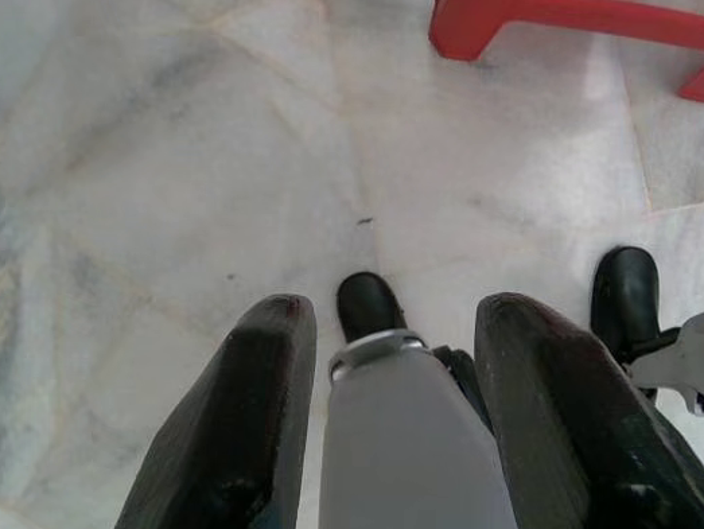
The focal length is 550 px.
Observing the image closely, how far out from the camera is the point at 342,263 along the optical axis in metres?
0.647

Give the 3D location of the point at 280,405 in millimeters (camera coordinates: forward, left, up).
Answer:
(65, 9, -17)

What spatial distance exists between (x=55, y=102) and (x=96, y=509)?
1.629 ft

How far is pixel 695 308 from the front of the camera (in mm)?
642

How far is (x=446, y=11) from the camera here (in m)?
0.573

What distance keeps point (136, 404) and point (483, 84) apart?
56.3 centimetres

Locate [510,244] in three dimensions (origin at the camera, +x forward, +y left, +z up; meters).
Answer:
(0.643, -0.188, 0.024)

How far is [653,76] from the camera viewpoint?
63.9cm

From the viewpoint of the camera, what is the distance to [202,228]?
64.9cm

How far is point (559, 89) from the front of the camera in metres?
0.639

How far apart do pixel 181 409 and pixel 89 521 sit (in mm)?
732

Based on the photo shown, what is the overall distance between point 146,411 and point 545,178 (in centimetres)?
55.3

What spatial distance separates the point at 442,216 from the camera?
2.109ft

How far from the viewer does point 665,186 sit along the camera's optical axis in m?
0.642

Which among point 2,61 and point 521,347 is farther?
point 2,61

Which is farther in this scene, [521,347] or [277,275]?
[277,275]

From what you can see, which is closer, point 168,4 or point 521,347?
point 521,347

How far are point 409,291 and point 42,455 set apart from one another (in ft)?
1.618

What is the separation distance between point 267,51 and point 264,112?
0.232 ft

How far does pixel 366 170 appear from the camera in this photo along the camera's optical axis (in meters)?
0.644

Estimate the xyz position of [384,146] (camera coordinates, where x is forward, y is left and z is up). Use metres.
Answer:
(0.642, -0.038, 0.139)
